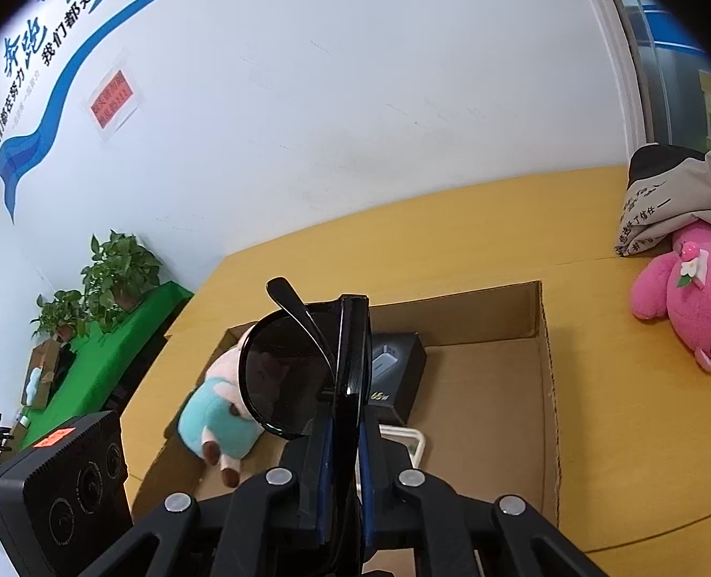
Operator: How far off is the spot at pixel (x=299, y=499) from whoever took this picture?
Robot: The spot at pixel (x=299, y=499) sits about 6.7 centimeters away.
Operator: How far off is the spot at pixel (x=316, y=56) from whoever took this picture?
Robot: The spot at pixel (x=316, y=56) sits about 64.2 centimeters away.
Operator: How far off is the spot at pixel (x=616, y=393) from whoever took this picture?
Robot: The spot at pixel (x=616, y=393) sits about 24.9 centimeters away.
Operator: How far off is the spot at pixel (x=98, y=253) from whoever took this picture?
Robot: The spot at pixel (x=98, y=253) sits about 107.5 centimeters away.
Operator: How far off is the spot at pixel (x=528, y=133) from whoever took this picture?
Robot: The spot at pixel (x=528, y=133) sits about 65.7 centimeters away.
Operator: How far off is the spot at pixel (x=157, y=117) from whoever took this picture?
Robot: The spot at pixel (x=157, y=117) sits about 78.6 centimeters away.
